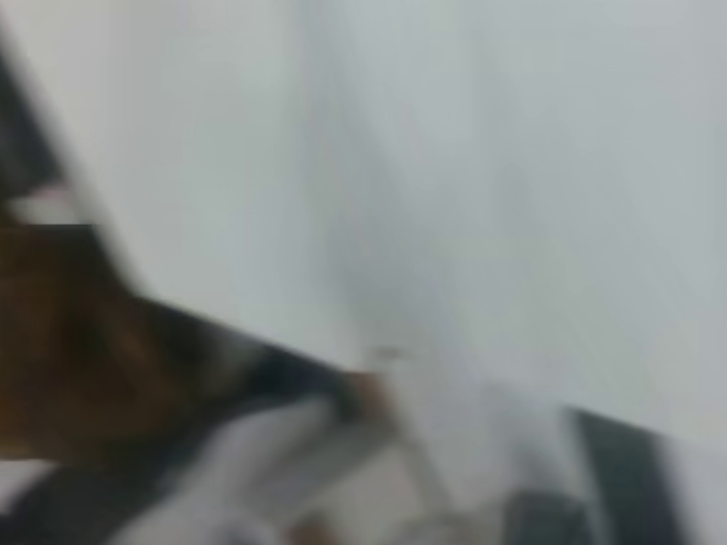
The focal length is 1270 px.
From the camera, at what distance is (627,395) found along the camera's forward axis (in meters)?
0.399

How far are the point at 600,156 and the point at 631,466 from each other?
5.11 inches

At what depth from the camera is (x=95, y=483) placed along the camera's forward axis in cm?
207.6

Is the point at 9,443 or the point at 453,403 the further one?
the point at 9,443

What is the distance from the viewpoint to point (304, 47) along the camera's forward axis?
475 mm

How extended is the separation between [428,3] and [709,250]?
0.383 feet

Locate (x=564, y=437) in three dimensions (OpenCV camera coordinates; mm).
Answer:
(73, 60, 460)

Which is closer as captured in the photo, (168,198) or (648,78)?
(648,78)

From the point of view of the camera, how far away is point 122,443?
7.185ft

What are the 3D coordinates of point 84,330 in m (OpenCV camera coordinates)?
(-0.473, 0.098, 2.200)

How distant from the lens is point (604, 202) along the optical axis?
35.2cm

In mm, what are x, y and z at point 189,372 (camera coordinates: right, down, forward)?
(-297, 170, 2201)

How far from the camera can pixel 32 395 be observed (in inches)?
87.24

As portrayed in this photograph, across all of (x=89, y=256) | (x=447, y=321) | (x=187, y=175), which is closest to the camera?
(x=447, y=321)

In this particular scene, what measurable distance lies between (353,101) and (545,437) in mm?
143

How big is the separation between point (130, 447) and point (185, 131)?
159.3cm

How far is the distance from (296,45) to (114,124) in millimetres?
333

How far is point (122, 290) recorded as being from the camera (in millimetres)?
2194

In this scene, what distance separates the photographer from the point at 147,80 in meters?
0.674

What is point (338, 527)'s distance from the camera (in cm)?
290.2

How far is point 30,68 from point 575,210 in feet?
2.069

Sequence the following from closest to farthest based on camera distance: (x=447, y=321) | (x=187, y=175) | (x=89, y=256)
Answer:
1. (x=447, y=321)
2. (x=187, y=175)
3. (x=89, y=256)
